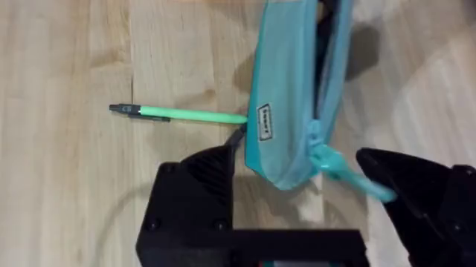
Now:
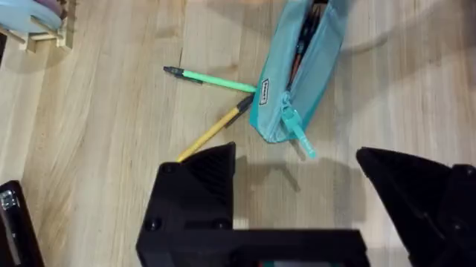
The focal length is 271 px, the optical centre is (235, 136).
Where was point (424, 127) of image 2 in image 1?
[456, 136]
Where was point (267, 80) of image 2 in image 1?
[267, 106]
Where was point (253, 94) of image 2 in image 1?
[245, 126]
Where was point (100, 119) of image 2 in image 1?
[18, 196]
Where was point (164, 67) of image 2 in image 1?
[111, 106]
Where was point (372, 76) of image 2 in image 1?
[383, 82]
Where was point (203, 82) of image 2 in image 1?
[171, 119]
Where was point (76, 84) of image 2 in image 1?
out of view
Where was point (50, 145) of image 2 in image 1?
out of view
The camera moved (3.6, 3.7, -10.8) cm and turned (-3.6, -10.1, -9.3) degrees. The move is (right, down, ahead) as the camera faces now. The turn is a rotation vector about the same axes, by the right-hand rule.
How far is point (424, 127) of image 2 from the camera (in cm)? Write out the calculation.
Same point in image 1: (456, 136)
Lens distortion: small
Without the rotation = (456, 136) rotated by (3.6, 10.1, 9.3) degrees = (547, 164)
Parallax in x = 547 - 424 = 123 px
Pixels from centre = 547 - 235 = 312 px
Depth = (focal length · move right - pixels from centre · move ahead) / parallax = (271 · 3.6 - 312 · (-10.8)) / 123 = (975.6 - (-3369.6)) / 123 = 4345.2 / 123 = 35.3 cm
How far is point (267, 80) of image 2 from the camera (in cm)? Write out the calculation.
Same point in image 1: (267, 106)
Lens distortion: small
Without the rotation = (267, 106) rotated by (3.6, 10.1, 9.3) degrees = (323, 97)
Parallax in x = 323 - 267 = 56 px
Pixels from centre = 323 - 235 = 88 px
Depth = (focal length · move right - pixels from centre · move ahead) / parallax = (271 · 3.6 - 88 · (-10.8)) / 56 = (975.6 - (-950.4)) / 56 = 1926 / 56 = 34.4 cm
